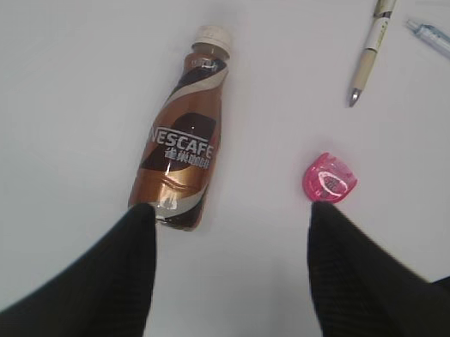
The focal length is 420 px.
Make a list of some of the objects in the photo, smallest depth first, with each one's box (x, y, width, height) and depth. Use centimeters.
- brown coffee bottle: [129, 26, 102, 204]; 30.6 cm
- pink pencil sharpener: [302, 153, 55, 50]; 34.5 cm

